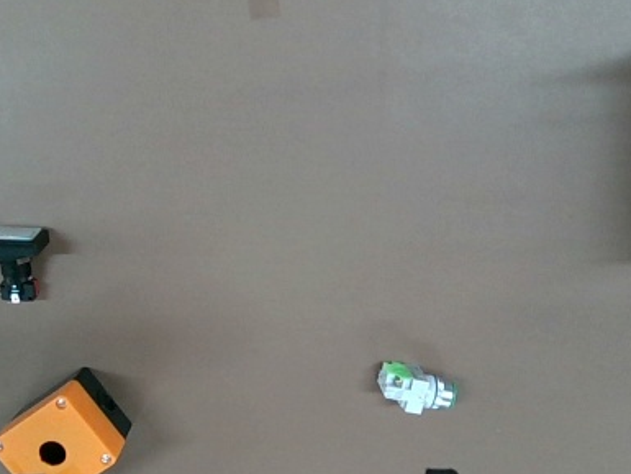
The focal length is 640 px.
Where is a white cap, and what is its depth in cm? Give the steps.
Pixel: (10, 258)
Edges: (11, 225), (11, 302)
Span in pixels = 302 − 225 = 77 px
Real span ≈ 6.5 cm
Depth = focal length × real span / span in pixels = 640 × 6.5 / 77 = 54.0 cm
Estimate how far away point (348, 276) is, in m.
0.545
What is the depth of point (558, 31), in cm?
50.8
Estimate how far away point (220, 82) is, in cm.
51.2
